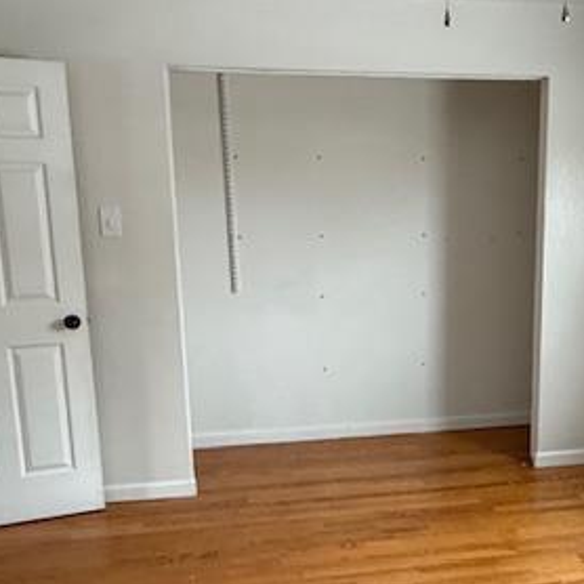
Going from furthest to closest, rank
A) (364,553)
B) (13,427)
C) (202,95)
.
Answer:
1. (202,95)
2. (13,427)
3. (364,553)

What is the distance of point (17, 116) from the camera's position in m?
3.10

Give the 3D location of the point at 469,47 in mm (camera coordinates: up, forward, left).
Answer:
(1166, 3185, -864)

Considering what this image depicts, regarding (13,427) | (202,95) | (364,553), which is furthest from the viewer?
(202,95)

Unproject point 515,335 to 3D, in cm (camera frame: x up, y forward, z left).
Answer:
(-28, 408, -143)

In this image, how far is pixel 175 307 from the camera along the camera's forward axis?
3335 millimetres

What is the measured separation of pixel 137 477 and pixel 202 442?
0.73m

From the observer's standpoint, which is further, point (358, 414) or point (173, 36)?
point (358, 414)

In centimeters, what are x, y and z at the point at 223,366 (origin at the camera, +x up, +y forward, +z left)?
(-45, 412, 37)

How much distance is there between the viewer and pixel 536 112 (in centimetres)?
391

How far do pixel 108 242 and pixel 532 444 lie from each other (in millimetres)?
2369

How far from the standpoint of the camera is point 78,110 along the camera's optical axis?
3244 mm

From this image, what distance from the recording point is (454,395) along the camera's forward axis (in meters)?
4.14

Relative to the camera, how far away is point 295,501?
329 centimetres

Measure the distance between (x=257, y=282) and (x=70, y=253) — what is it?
115 centimetres

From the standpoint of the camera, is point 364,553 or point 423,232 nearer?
point 364,553

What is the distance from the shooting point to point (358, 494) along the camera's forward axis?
3.30 m

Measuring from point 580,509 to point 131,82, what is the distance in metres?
2.81

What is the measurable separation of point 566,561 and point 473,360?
69.5 inches

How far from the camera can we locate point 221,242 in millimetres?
4007

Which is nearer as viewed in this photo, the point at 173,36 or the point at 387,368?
the point at 173,36

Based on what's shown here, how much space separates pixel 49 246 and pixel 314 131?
61.7 inches

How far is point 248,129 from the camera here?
393 centimetres
